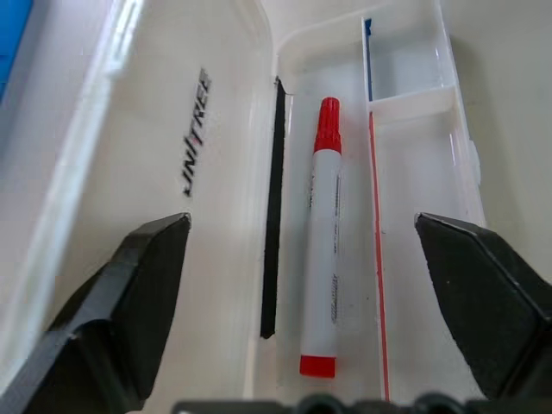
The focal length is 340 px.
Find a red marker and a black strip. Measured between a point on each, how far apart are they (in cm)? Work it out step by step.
Red marker: pixel (319, 334), depth ≈ 14.0 cm
Black strip: pixel (277, 170), depth ≈ 17.4 cm
Gap across the image ≈ 7.3 cm
Depth gap = 17.4 - 14.0 = 3.4 cm
Straight-line distance = √(gap across the image² + depth gap²) = √(7.3² + 3.4²) = 8.1 cm
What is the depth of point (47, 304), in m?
0.067
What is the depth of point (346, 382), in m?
0.130
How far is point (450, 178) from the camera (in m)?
0.141
